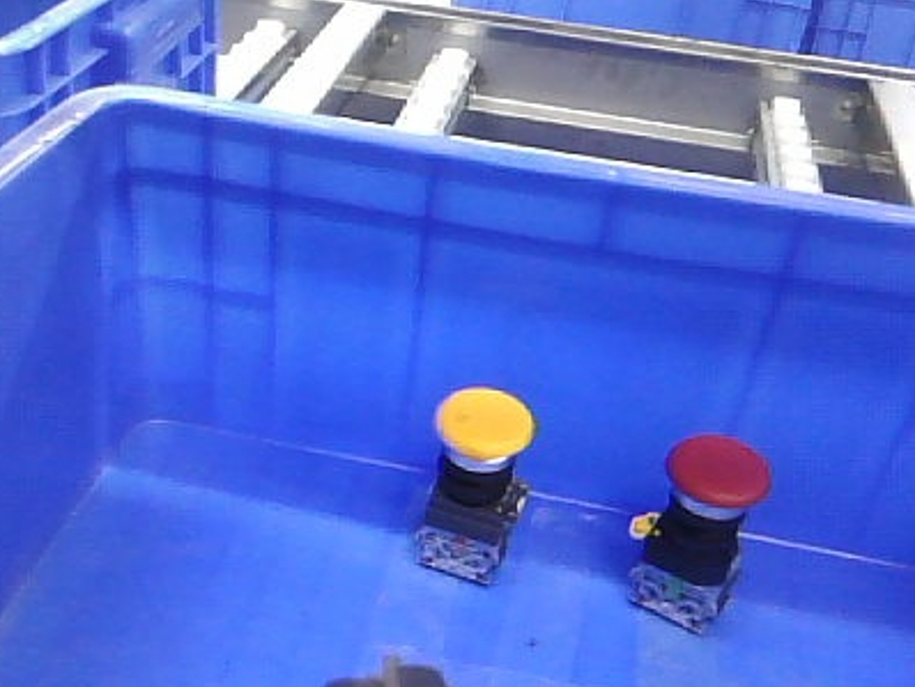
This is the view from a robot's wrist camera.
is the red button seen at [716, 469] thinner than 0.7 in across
no
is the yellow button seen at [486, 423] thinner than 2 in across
yes
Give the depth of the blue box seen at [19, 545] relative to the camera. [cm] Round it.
roughly 43 cm
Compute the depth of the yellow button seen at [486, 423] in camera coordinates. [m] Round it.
roughly 0.42 m
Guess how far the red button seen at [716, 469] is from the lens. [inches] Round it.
roughly 16 in
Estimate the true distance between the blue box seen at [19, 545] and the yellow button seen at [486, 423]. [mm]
roughly 183 mm
